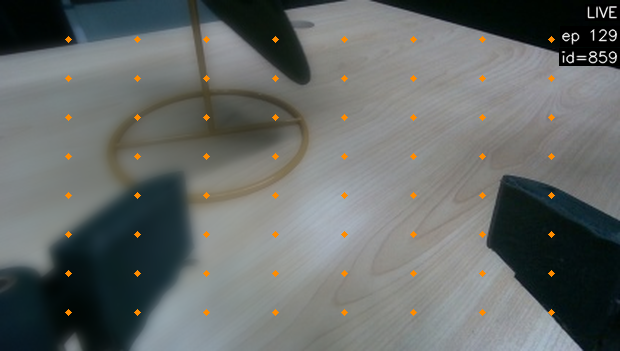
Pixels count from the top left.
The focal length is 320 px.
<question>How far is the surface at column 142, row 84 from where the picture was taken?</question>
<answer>33.4 cm.</answer>
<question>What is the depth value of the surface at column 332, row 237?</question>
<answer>18.9 cm.</answer>
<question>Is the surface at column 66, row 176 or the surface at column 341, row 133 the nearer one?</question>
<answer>The surface at column 66, row 176.</answer>
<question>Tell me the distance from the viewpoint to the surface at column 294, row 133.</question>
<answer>27.2 cm.</answer>
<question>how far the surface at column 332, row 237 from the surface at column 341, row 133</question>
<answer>11.5 cm.</answer>
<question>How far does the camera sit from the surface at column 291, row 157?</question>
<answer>24.6 cm.</answer>
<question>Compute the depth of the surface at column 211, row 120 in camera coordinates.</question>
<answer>25.4 cm.</answer>
